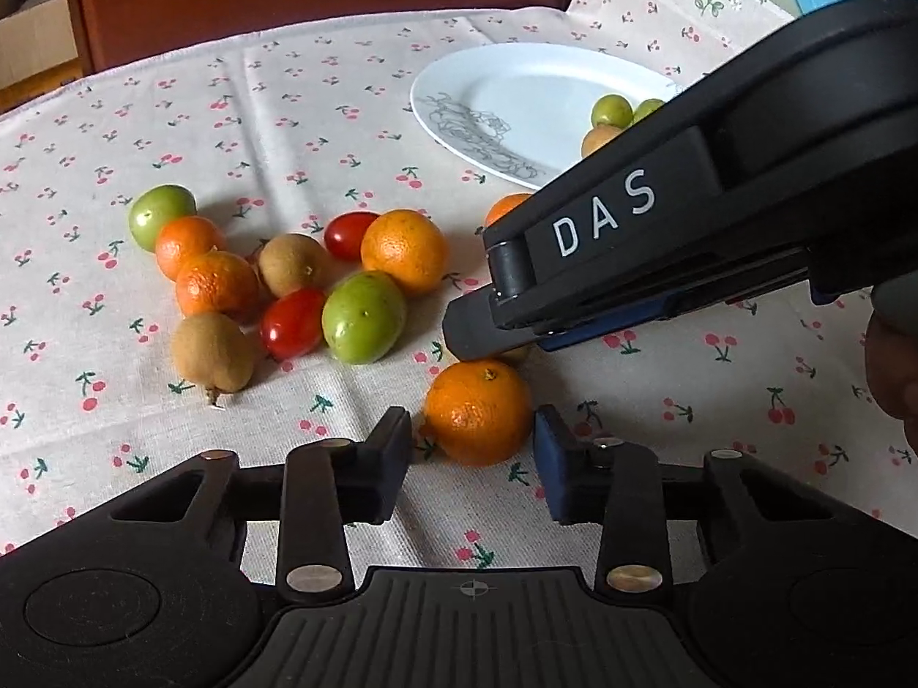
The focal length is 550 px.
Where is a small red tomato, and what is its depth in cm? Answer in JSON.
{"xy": [290, 328], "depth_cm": 17.7}
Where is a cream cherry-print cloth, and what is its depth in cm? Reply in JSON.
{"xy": [37, 397], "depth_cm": 15.3}
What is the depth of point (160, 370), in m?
0.172
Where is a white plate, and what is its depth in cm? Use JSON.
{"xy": [509, 107], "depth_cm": 32.6}
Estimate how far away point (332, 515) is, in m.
0.076
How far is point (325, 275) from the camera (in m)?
0.203
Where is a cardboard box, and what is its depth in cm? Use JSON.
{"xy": [45, 57], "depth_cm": 37.1}
